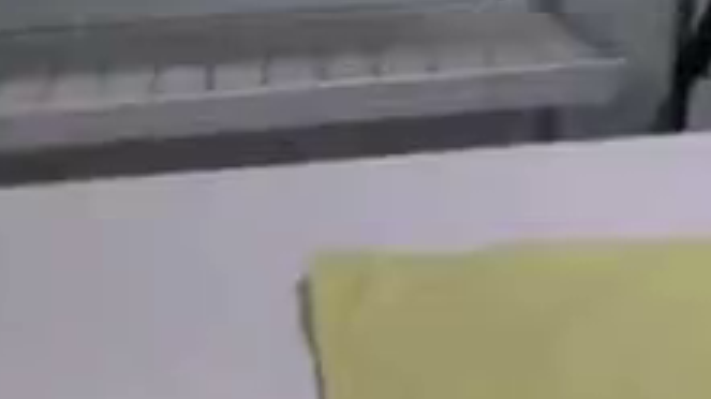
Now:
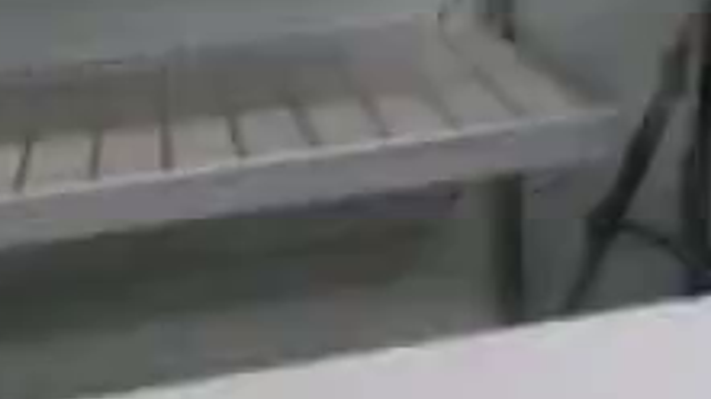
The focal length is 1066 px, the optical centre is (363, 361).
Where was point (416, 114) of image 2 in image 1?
[468, 58]
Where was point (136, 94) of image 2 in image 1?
[246, 40]
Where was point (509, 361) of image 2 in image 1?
[479, 161]
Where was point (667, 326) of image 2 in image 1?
[585, 149]
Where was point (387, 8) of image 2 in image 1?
out of view
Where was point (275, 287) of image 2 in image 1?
hidden
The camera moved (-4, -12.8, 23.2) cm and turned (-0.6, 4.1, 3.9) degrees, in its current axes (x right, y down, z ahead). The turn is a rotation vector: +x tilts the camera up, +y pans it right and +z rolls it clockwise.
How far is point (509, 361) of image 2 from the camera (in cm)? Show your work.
Same point in image 1: (479, 161)
Lens distortion: small
Corrected for the turn = (479, 161) rotated by (0.6, -4.1, -3.9) degrees = (388, 146)
Disparity in y = 146 - 361 = -215 px
Pixels from centre = 146 - 361 = -215 px
Depth = (focal length · move down - pixels from centre · move ahead) / disparity = (1066 · (-12.8) - (-215) · 23.2) / (-215) = (-13644.8 - (-4988)) / (-215) = -8656.8 / (-215) = 40.3 cm
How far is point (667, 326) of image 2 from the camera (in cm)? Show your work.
Same point in image 1: (585, 149)
Lens distortion: small
Corrected for the turn = (585, 149) rotated by (0.6, -4.1, -3.9) degrees = (492, 128)
Disparity in y = 128 - 326 = -198 px
Pixels from centre = 128 - 361 = -233 px
Depth = (focal length · move down - pixels from centre · move ahead) / disparity = (1066 · (-12.8) - (-233) · 23.2) / (-198) = (-13644.8 - (-5405.6)) / (-198) = -8239.2 / (-198) = 41.6 cm
